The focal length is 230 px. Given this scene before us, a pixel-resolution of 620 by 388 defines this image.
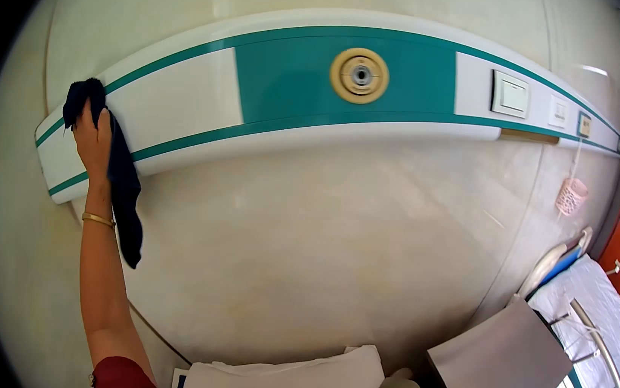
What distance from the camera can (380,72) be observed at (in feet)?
0.805

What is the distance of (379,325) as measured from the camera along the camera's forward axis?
594 millimetres

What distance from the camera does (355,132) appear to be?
31.8 cm

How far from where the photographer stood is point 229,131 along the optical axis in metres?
0.267

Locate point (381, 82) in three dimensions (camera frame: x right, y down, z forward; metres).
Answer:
(0.084, -0.138, 0.252)

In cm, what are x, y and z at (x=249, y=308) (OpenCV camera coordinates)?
(-15.1, 27.0, 49.6)

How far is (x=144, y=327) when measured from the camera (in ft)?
1.456

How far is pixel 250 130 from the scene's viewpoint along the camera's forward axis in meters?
0.268

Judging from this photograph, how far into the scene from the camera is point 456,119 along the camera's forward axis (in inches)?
11.36

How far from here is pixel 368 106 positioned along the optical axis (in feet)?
0.879

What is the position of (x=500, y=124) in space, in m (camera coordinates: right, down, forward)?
(0.325, -0.128, 0.289)

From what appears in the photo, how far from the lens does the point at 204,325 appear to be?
0.511 meters
